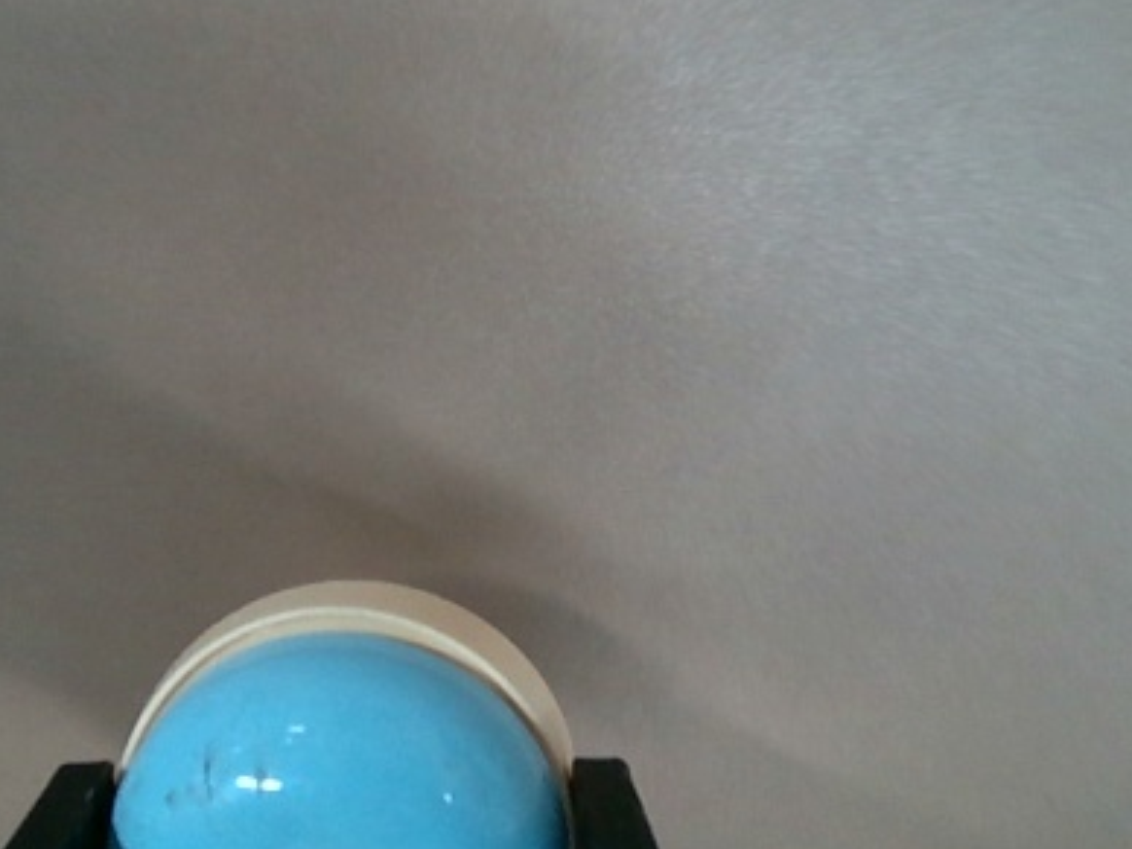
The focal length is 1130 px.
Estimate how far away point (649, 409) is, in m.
0.18
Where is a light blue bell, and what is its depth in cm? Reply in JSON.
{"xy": [336, 774], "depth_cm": 12.7}
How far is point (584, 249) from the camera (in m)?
0.17
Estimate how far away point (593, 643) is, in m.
0.19
